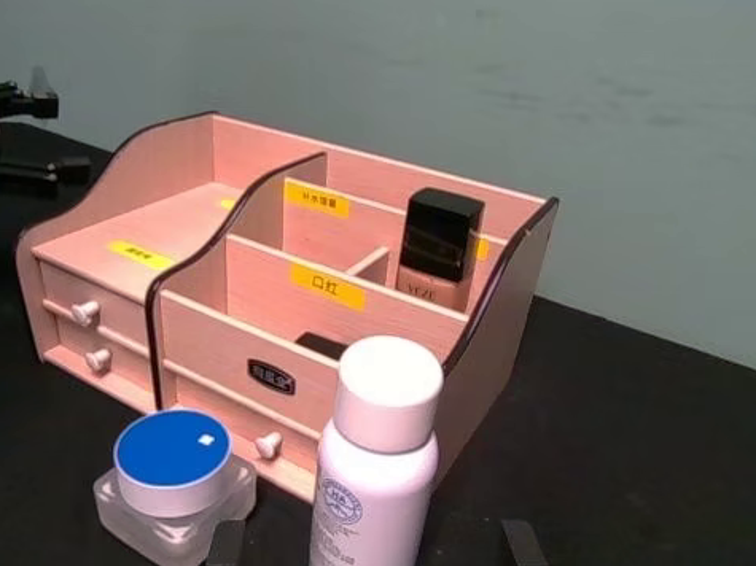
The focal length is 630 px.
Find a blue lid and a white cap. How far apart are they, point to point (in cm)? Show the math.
Blue lid: at (177, 447), depth ~ 29.2 cm
White cap: at (389, 376), depth ~ 20.4 cm
Gap across the image ~ 10.0 cm
Depth gap = 29.2 - 20.4 = 8.8 cm
Total distance = sqrt(gap across the image**2 + depth gap**2) = sqrt(10.0**2 + 8.8**2) = 13.3 cm
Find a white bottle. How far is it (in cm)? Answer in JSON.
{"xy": [378, 442], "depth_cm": 20.4}
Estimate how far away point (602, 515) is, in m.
0.351
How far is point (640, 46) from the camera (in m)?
0.454
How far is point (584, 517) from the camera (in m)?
0.349
